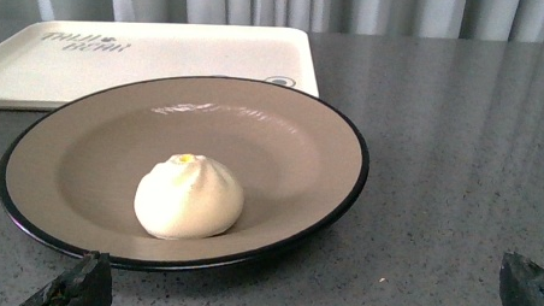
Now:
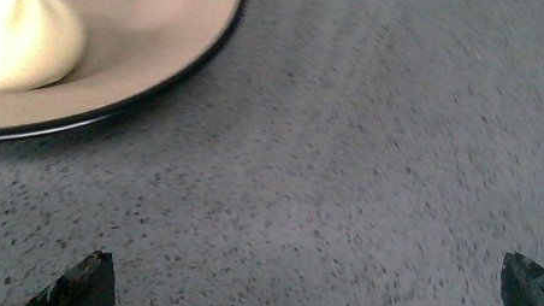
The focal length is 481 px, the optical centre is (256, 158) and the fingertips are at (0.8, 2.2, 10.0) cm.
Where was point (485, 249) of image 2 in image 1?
out of view
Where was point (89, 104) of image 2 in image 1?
[246, 246]
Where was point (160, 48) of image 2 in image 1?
[300, 208]
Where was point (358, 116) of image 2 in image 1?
[477, 270]
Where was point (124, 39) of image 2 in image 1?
[271, 203]
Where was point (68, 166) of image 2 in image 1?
[223, 303]
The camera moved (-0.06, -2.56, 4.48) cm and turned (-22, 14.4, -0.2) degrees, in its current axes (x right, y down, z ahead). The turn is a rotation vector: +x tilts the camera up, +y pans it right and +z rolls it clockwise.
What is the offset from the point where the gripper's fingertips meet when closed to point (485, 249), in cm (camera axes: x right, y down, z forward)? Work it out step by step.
Same point in image 1: out of view, so can't triangulate
Estimated depth: about 22.5 cm
Right of the camera = (x - centre x) * depth / focal length = (485 - 256) * 22.5 / 481 = 10.7 cm
Down from the camera = (y - centre y) * depth / focal length = (249 - 158) * 22.5 / 481 = 4.3 cm
Offset = (right, down, depth) - fingertips = (10.7, 4.3, 22.5) - (0.8, 2.2, 10.0) = (9.9, 2.1, 12.5) cm
Between the fingers? no
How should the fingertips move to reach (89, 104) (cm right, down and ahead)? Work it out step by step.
Same point in image 1: (246, 246)
Lens distortion: small
Corrected for the turn = (246, 246) rotated by (22, -14.4, 0.2) degrees = (120, 57)
Disparity in y = 57 - 104 = -47 px
Pixels from centre = 57 - 158 = -101 px
Depth = (focal length * move down - pixels from centre * move ahead) / disparity = (481 * (-2.56) - (-101) * 4.48) / (-47) = (-1231.36 - (-452.48)) / (-47) = -778.88 / (-47) = 16.6 cm
Right of the camera = (x - centre x) * depth / focal length = (89 - 256) * 16.6 / 481 = -5.8 cm
Down from the camera = (y - centre y) * depth / focal length = (104 - 158) * 16.6 / 481 = -1.9 cm
Offset = (right, down, depth) - fingertips = (-5.8, -1.9, 16.6) - (0.8, 2.2, 10.0) = (-6.6, -4.1, 6.6) cm
Between the fingers? no
